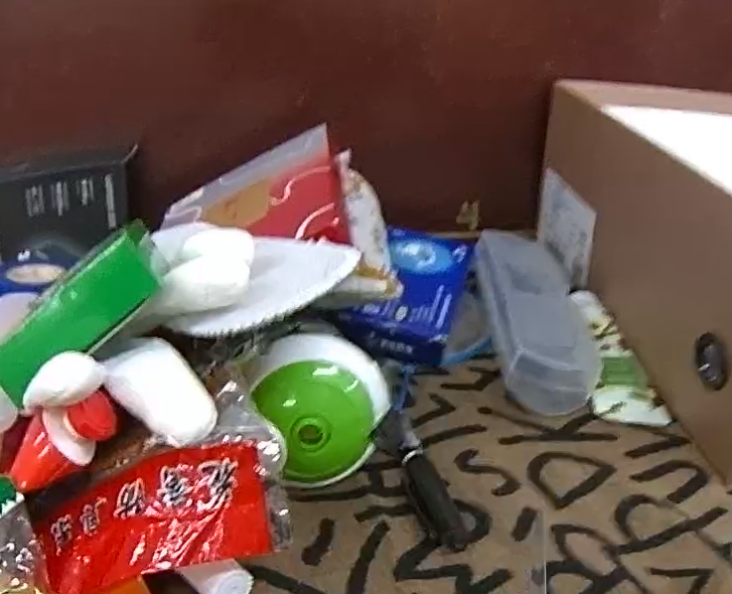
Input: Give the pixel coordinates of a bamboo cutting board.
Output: I don't see the bamboo cutting board anywhere in the frame.
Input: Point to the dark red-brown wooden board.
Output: (409, 41)
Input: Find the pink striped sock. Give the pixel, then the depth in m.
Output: I don't see any pink striped sock in this image.
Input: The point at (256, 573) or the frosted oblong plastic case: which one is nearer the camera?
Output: The point at (256, 573).
